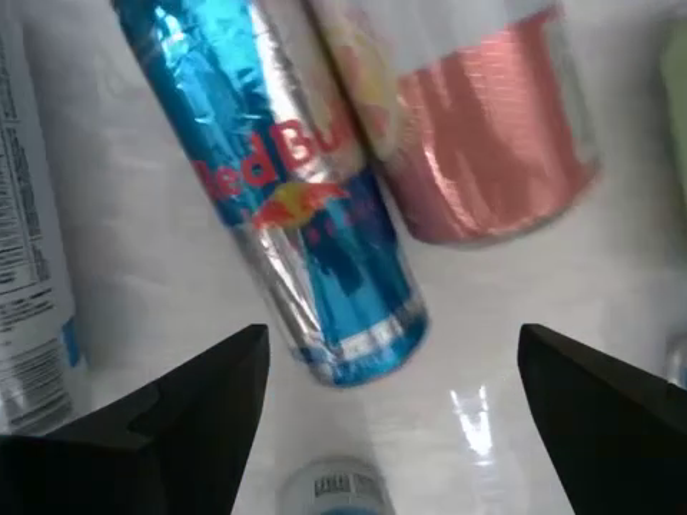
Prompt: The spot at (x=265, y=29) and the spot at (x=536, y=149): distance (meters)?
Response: about 0.080 m

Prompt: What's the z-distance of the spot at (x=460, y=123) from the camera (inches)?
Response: about 4.9 in

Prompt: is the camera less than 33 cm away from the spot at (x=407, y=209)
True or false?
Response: true

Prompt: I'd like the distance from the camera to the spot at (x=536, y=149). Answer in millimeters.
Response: about 128 mm

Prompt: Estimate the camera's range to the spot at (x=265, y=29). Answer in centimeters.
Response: about 12.0 cm

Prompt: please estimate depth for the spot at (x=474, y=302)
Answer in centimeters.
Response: about 21.5 cm

